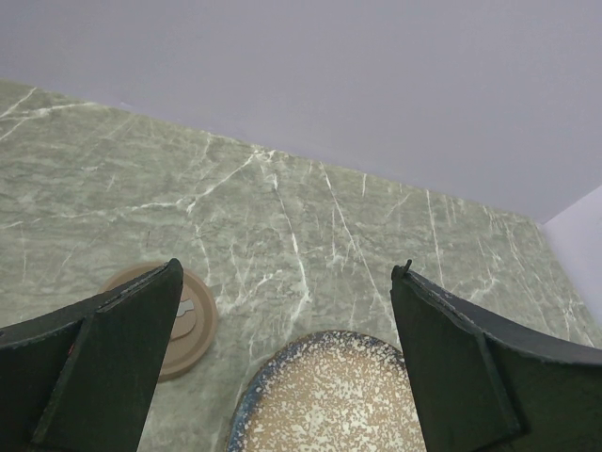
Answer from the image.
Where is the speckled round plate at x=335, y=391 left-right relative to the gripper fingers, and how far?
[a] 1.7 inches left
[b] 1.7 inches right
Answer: b
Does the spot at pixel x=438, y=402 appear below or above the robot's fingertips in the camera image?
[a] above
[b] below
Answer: b
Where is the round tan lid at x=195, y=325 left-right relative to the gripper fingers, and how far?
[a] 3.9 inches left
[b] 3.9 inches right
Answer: a
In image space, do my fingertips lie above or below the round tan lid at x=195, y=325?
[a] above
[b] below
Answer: a
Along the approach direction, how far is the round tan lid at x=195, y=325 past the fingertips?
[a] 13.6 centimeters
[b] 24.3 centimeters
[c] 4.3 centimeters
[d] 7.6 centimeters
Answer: d
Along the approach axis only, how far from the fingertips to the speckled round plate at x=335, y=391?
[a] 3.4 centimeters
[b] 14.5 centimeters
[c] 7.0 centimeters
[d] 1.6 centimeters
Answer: a
